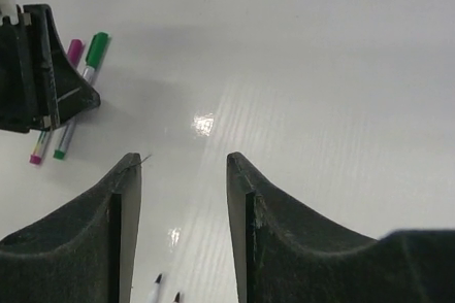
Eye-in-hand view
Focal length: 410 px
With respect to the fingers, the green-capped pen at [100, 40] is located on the left.
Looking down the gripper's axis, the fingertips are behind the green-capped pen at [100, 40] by 25.0cm.
